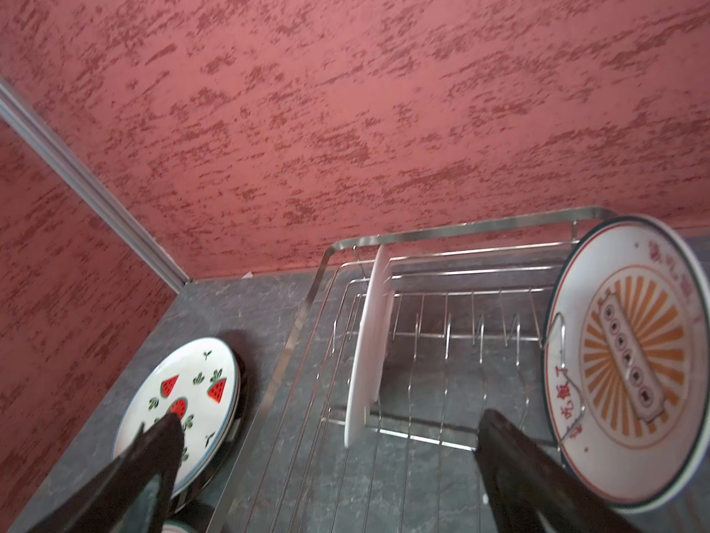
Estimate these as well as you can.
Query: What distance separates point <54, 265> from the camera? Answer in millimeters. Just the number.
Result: 524
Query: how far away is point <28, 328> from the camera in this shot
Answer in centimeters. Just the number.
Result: 48.4
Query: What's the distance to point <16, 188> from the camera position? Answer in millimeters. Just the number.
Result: 479
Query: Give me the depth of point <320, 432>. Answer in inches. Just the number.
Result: 14.3
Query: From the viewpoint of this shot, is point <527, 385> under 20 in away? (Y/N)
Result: Y
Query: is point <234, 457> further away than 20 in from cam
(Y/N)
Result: N
